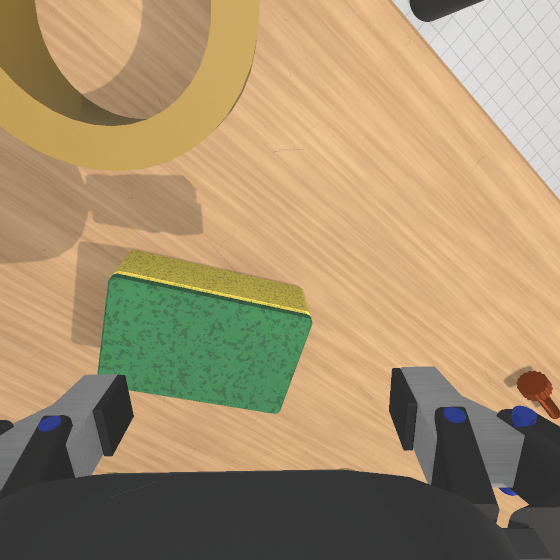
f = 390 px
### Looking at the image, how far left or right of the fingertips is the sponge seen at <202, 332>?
Left by 3.3 centimetres.

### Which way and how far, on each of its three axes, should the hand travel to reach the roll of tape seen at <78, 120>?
Left by 6.6 centimetres, up by 7.4 centimetres and forward by 5.5 centimetres.

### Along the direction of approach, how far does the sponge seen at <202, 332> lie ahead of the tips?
About 7.5 centimetres.

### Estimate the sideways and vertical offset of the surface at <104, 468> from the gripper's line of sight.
Left by 12.0 centimetres and down by 15.3 centimetres.

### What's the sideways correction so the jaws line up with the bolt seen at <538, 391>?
Right by 17.2 centimetres.

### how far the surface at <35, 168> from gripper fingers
About 16.0 centimetres.

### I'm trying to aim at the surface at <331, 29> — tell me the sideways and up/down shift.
Right by 2.7 centimetres and up by 11.3 centimetres.

